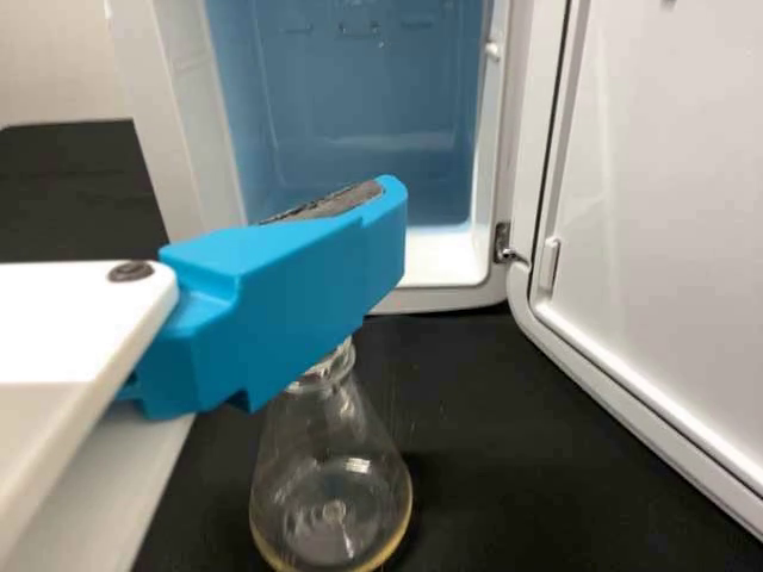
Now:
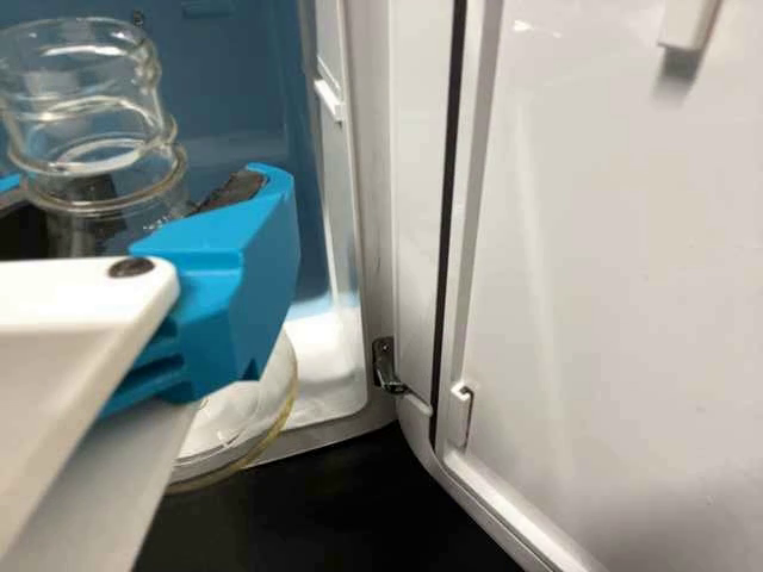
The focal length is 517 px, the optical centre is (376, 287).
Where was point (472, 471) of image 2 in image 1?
[554, 312]
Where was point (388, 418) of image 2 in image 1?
[499, 296]
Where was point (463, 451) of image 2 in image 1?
[550, 297]
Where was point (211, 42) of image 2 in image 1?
[416, 44]
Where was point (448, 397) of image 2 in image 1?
[543, 247]
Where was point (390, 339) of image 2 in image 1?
[508, 223]
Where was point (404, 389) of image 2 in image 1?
[514, 256]
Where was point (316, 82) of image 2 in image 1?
[487, 45]
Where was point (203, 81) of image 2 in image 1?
[405, 71]
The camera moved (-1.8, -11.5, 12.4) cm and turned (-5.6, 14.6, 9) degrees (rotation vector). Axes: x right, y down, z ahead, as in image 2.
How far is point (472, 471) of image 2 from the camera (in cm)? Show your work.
Same point in image 1: (554, 312)
Lens distortion: small
Without the rotation = (554, 312) rotated by (5.6, -14.6, -9) degrees = (414, 245)
Parallax in y = 245 - 471 = -226 px
Pixels from centre = 245 - 287 = -42 px
Depth = (focal length · move down - pixels from centre · move ahead) / parallax = (517 · (-11.5) - (-42) · 12.4) / (-226) = (-5945.5 - (-520.8)) / (-226) = -5424.7 / (-226) = 24.0 cm
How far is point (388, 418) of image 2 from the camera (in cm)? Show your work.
Same point in image 1: (499, 296)
Lens distortion: small
Without the rotation = (499, 296) rotated by (5.6, -14.6, -9) degrees = (362, 237)
Parallax in y = 237 - 418 = -181 px
Pixels from centre = 237 - 287 = -50 px
Depth = (focal length · move down - pixels from centre · move ahead) / parallax = (517 · (-11.5) - (-50) · 12.4) / (-181) = (-5945.5 - (-620)) / (-181) = -5325.5 / (-181) = 29.4 cm
